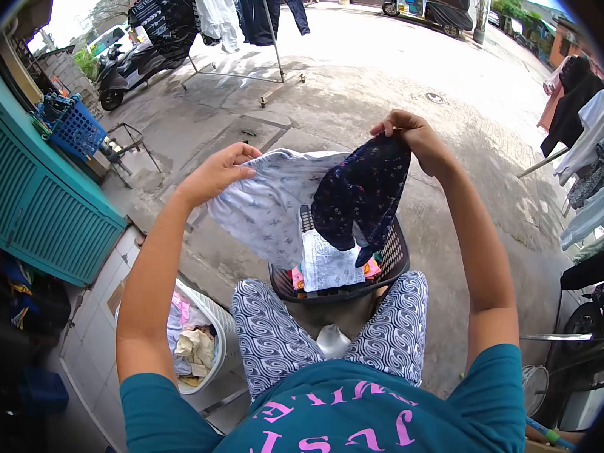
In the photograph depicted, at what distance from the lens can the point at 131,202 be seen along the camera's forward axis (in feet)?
4.18

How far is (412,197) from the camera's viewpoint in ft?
4.06

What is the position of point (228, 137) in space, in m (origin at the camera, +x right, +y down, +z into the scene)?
(-0.566, -0.703, 1.658)

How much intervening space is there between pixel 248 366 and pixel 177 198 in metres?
0.41

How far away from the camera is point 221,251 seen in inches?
46.47

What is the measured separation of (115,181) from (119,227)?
52.1 centimetres

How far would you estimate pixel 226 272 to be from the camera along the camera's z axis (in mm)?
1118

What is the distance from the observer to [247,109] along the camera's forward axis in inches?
70.75

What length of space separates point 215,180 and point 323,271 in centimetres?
60.4

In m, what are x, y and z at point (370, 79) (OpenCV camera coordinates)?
(0.704, -1.478, 1.921)

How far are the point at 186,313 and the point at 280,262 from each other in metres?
0.37

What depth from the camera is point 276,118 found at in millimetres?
1642

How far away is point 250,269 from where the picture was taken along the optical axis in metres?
1.12

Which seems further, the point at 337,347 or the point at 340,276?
the point at 340,276

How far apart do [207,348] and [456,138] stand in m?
2.08

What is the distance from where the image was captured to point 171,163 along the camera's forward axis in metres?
1.52

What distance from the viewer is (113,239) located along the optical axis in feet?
3.92

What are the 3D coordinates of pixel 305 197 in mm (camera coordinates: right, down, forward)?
(6, -52, 414)

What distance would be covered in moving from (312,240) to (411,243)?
0.59 metres
